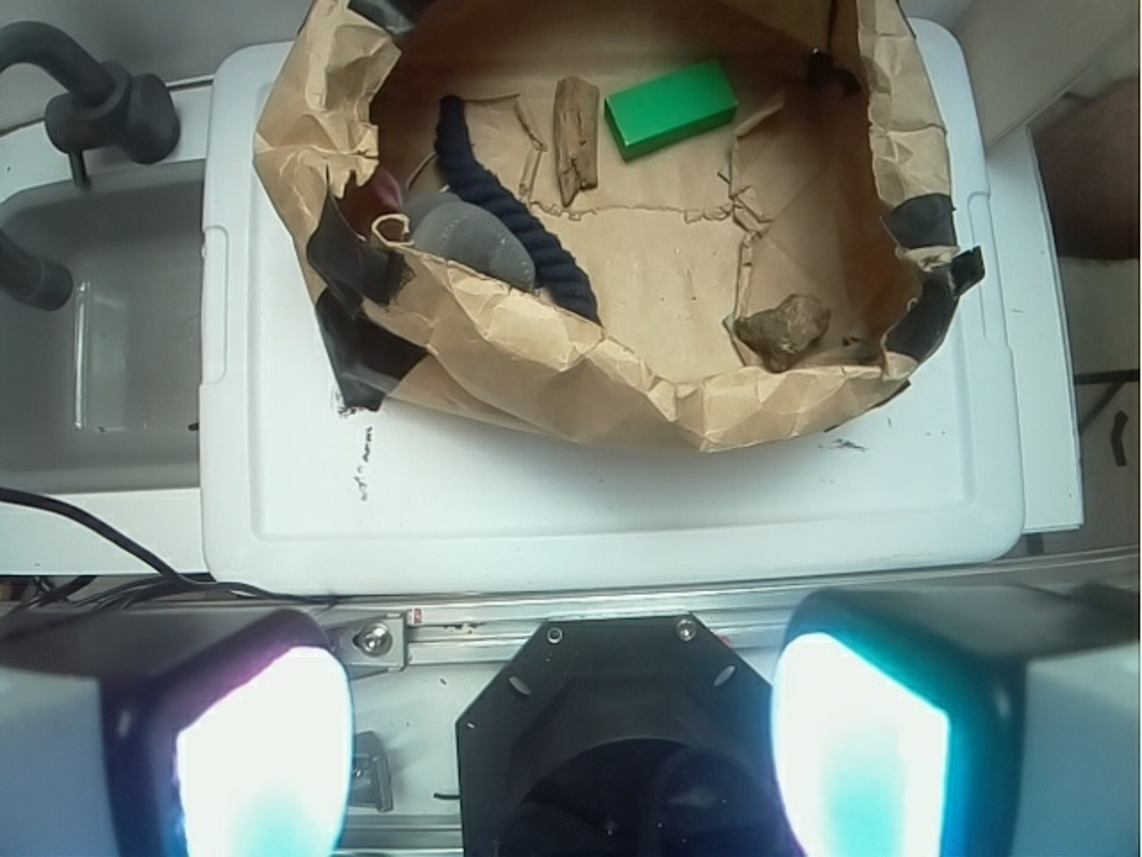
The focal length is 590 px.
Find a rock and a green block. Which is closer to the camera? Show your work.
Rock: pixel (787, 329), depth ≈ 26.7 cm
Green block: pixel (670, 108), depth ≈ 29.4 cm
Compare the depths: 26.7 < 29.4
Closer to the camera: rock
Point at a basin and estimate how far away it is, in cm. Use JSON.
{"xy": [134, 340], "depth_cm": 30.6}
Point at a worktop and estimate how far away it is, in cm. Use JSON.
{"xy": [625, 509], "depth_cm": 29.0}
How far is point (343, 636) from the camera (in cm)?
28.7
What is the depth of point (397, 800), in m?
0.280
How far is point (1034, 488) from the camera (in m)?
0.289
